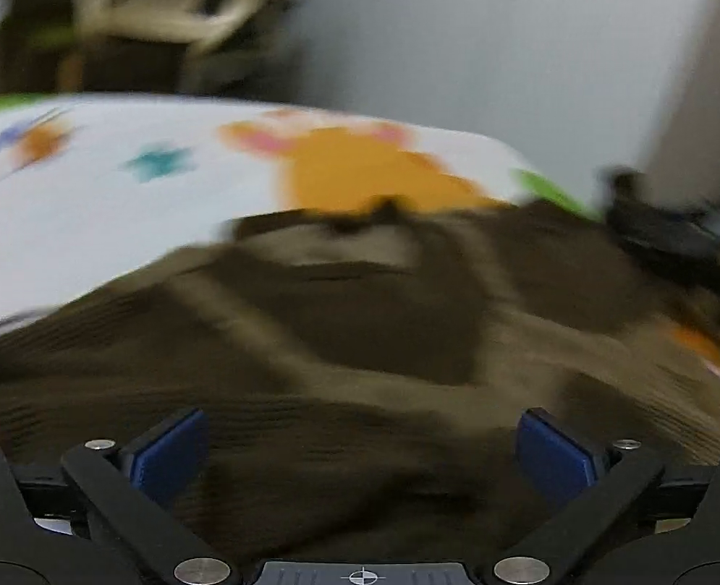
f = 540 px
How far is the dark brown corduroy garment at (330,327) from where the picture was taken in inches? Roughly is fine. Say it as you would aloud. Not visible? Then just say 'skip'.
ten inches
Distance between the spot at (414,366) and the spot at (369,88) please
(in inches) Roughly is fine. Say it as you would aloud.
fifty-one inches
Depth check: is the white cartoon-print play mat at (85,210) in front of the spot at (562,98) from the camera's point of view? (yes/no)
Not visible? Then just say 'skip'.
yes
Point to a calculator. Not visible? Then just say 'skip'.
skip
